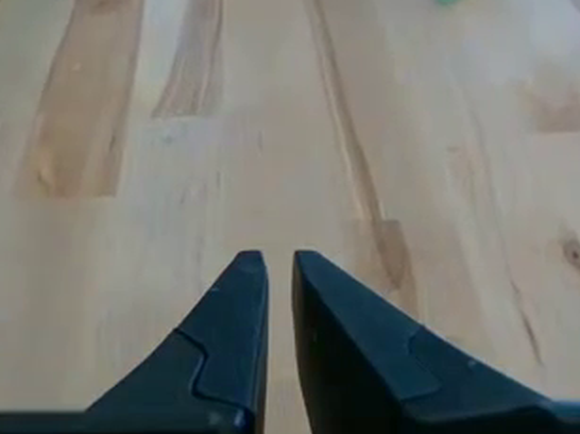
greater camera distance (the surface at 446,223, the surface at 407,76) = surface at 407,76
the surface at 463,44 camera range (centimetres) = 32.2
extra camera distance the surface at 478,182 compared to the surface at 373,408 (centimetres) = 18.8
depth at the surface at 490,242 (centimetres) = 23.7
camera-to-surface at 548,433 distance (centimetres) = 4.1
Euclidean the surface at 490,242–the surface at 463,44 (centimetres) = 13.1
